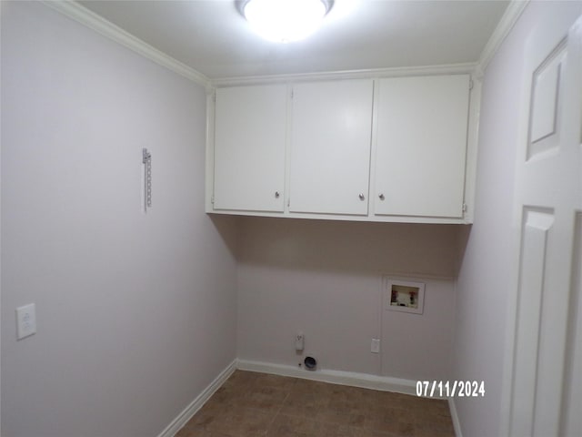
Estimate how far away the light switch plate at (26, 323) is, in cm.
120.9
